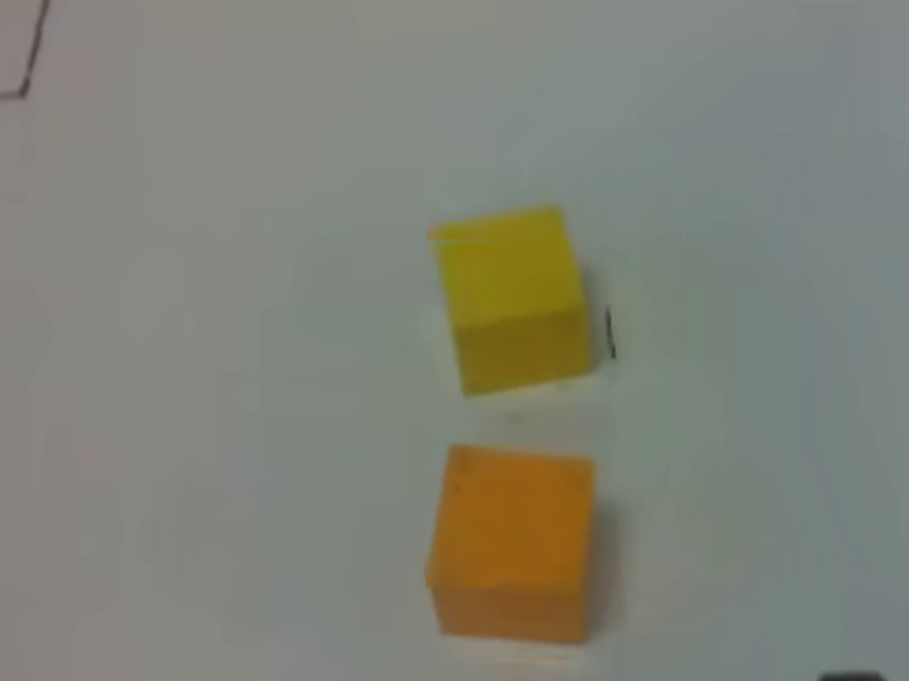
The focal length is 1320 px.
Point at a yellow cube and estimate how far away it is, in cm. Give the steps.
Location: (509, 296)
Opposite edges: (498, 214), (533, 384)
Apparent size = √((533 - 498)² + (384 - 214)²) = 174 px
Physical size ≈ 5.4 cm
Distance = focal length × physical size / apparent size = 1320 × 5.4 / 174 = 41.0 cm
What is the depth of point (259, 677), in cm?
36.2
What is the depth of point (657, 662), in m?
0.369
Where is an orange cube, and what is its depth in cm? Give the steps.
Location: (516, 540)
Opposite edges: (503, 637), (520, 453)
Apparent size = √((520 - 503)² + (637 - 453)²) = 185 px
Physical size ≈ 5.1 cm
Distance = focal length × physical size / apparent size = 1320 × 5.1 / 185 = 36.4 cm
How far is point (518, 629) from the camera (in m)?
0.364
